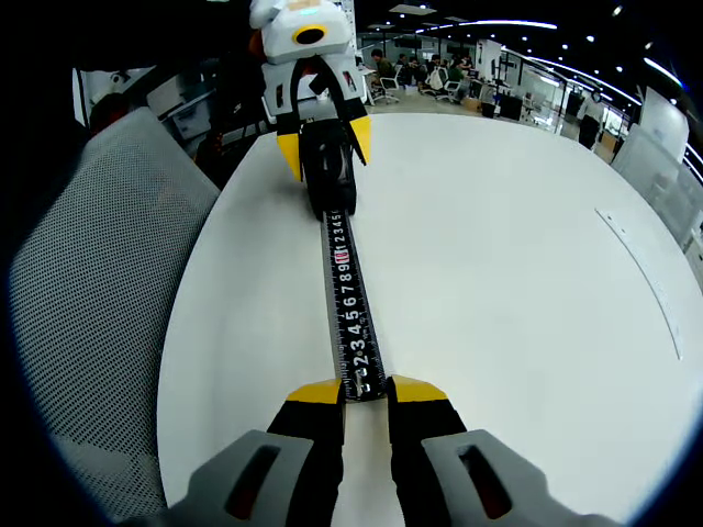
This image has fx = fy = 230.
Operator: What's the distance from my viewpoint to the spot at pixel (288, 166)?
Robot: Roughly 32.0cm
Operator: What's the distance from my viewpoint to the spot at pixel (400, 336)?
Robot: Roughly 14.3cm
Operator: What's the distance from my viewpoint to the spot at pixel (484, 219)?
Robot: Roughly 21.0cm
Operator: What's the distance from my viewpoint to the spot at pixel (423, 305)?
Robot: Roughly 15.6cm
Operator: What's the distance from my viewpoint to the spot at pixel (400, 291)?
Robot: Roughly 16.5cm
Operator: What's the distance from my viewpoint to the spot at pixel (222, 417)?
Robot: Roughly 11.0cm
